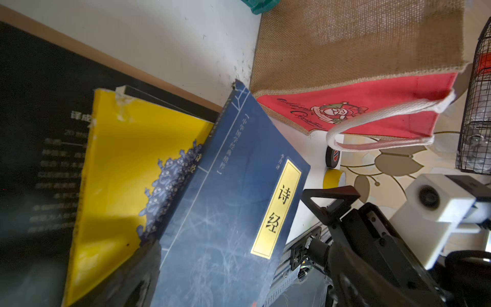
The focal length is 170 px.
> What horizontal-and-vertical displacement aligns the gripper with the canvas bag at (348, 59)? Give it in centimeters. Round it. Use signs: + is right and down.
+13, -9
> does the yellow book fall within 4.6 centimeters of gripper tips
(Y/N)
N
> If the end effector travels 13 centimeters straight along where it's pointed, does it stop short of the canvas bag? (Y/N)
Y
